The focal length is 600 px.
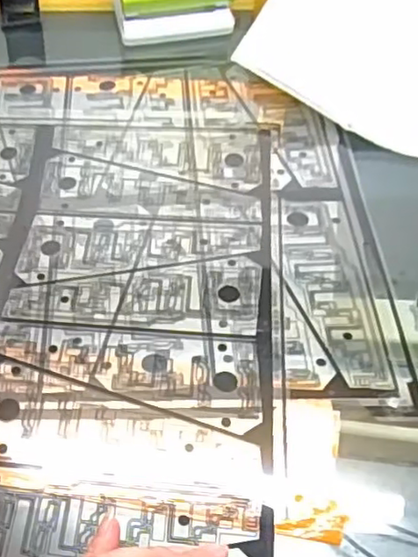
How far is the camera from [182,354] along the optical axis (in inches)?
13.63

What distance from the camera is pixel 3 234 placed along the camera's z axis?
408 mm

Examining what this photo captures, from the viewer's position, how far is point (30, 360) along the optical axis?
13.13 inches

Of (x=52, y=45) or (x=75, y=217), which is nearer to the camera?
(x=75, y=217)

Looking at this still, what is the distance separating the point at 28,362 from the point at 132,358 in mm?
60

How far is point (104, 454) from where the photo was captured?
0.967 ft

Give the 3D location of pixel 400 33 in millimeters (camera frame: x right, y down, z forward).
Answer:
(140, -179, 560)

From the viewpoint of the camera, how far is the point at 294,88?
0.509 metres

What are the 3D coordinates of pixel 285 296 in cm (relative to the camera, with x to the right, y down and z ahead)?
(4.4, 1.4, 38.6)

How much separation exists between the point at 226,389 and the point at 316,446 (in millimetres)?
56

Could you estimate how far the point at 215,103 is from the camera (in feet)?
1.742

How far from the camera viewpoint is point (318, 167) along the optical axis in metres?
0.477

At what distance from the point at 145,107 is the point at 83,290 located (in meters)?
0.204

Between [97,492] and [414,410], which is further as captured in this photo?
[414,410]

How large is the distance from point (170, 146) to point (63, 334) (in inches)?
7.60

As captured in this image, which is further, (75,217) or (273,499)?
(75,217)

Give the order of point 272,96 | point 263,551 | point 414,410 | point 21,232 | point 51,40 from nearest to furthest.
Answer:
point 263,551 → point 414,410 → point 21,232 → point 272,96 → point 51,40

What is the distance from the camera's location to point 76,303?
36.8 cm

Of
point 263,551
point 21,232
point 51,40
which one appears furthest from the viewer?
point 51,40

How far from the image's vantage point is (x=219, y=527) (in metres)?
0.274

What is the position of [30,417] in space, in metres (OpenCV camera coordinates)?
(-0.095, 0.073, 0.304)

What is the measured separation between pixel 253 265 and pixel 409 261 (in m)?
0.305

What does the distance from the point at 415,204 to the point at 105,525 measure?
481 mm
